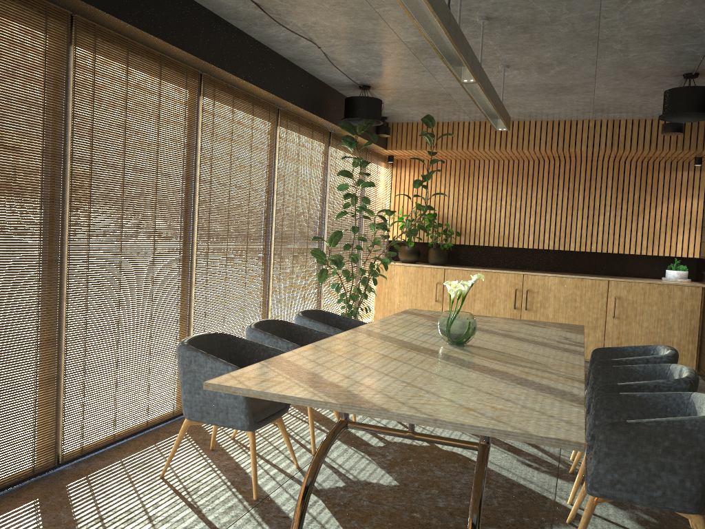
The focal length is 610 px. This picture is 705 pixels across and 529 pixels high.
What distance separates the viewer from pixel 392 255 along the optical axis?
27.3 ft

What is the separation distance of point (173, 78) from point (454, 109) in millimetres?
4462

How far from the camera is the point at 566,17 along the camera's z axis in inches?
188

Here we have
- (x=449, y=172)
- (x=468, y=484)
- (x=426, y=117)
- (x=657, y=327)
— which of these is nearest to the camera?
(x=468, y=484)

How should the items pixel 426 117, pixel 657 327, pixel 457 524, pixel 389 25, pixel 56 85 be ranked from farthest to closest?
pixel 657 327
pixel 426 117
pixel 389 25
pixel 56 85
pixel 457 524

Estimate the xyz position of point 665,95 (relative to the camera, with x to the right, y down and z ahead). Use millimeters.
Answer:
(3155, -1704, 6157)

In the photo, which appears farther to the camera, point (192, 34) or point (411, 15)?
point (192, 34)

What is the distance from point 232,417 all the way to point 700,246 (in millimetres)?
8026

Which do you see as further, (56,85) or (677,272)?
(677,272)

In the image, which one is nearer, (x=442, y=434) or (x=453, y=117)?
(x=442, y=434)

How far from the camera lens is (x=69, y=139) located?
408 cm

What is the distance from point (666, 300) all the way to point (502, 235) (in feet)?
8.67

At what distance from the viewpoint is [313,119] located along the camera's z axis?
736 centimetres

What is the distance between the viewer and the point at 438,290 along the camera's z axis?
994 cm

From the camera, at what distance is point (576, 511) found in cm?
374

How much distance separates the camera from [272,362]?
11.9ft

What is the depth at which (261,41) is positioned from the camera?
19.1ft

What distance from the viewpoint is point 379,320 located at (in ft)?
18.6

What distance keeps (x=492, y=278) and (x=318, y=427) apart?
16.6 ft

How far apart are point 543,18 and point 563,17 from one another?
0.15 meters

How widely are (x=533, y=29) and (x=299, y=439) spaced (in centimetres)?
391

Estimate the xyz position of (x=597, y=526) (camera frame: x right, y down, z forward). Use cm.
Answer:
(151, 162, 377)

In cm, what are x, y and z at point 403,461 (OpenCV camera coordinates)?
(39, 151, 468)
